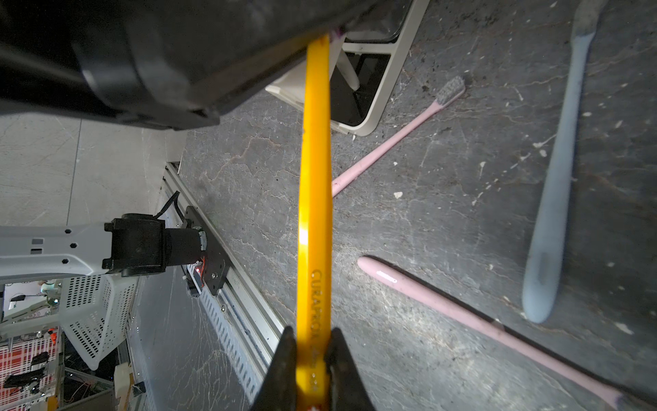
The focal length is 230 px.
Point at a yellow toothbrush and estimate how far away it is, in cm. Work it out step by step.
Location: (316, 200)
Endpoints: (298, 222), (331, 223)
Apparent size = √((331 - 298)² + (223 - 222)²) = 33 px
Actual size ≈ 1.0 cm
Distance from the camera = focal length × actual size / apparent size = 230 × 1.0 / 33 = 7.0 cm
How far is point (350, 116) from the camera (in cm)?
23.0
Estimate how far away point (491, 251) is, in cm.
16.4
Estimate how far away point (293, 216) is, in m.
0.30
